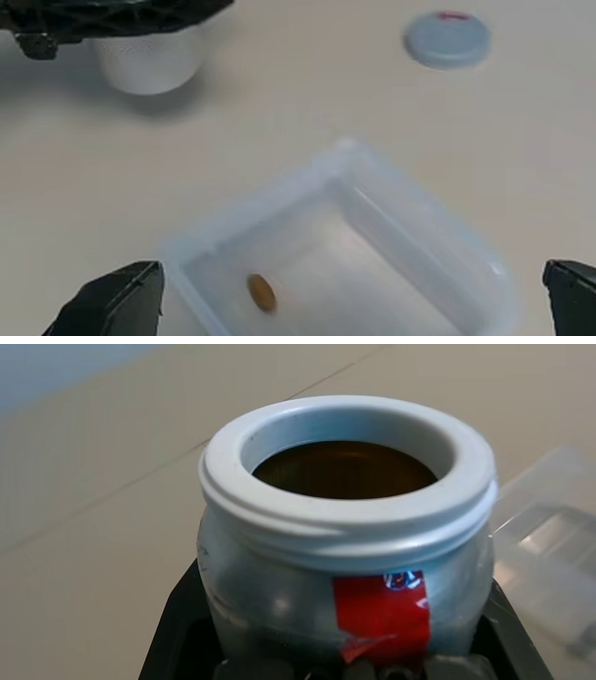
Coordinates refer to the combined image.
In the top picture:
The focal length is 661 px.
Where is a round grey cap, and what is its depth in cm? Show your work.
Pixel: (446, 42)
Endpoints: (403, 40), (490, 40)
Size in the image = 490 - 403 = 87 px
Actual size ≈ 5.1 cm
Distance = focal length * actual size / size in the image = 661 * 5.1 / 87 = 38.7 cm
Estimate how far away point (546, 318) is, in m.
0.271
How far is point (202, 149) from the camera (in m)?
0.356
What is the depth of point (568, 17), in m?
0.409
